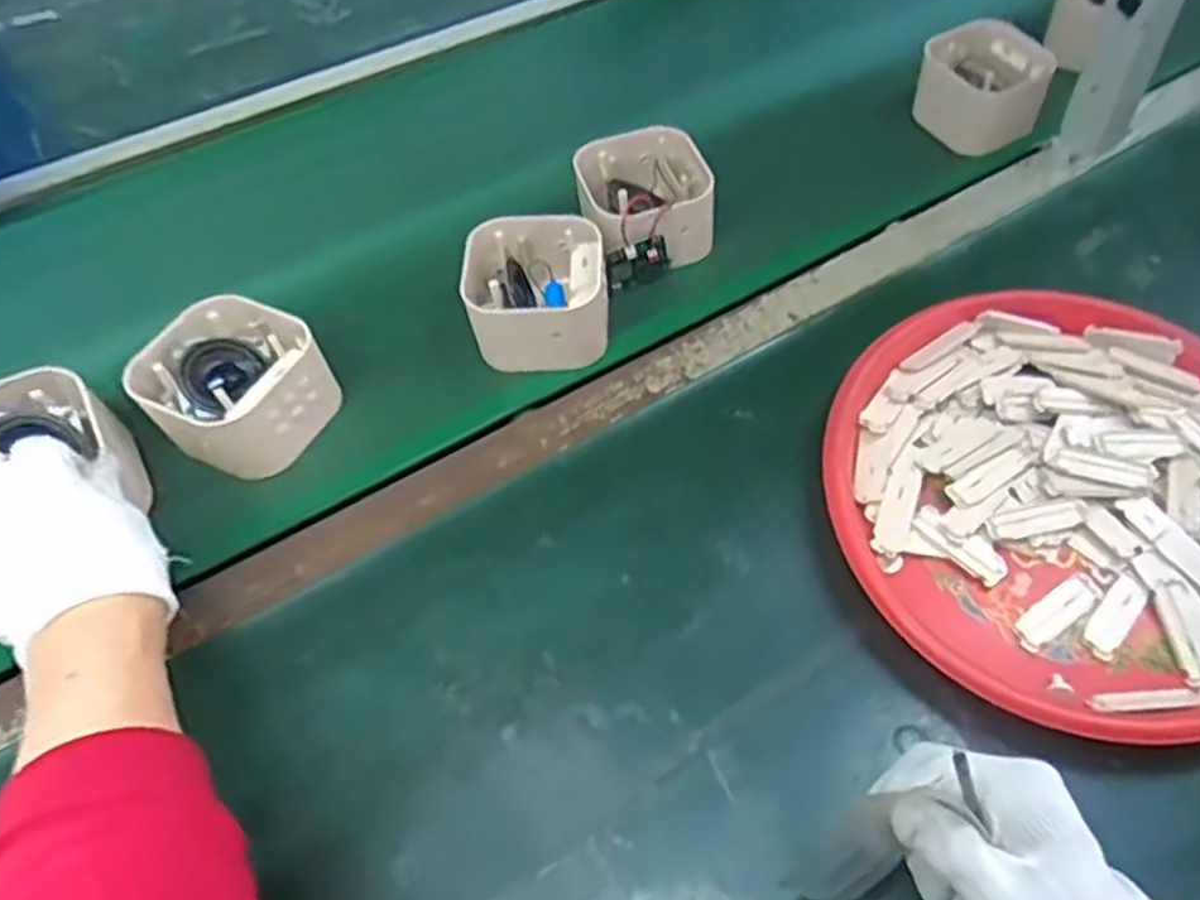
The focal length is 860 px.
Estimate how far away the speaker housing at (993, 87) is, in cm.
71.8
